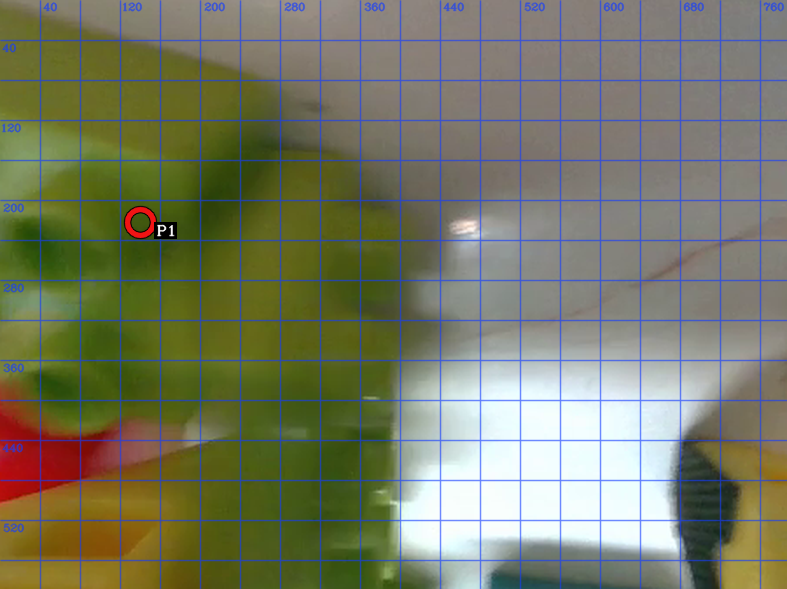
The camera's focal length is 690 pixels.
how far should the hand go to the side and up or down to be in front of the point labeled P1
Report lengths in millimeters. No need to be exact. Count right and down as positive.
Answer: [-30, -46]
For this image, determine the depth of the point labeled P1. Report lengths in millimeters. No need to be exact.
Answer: 58
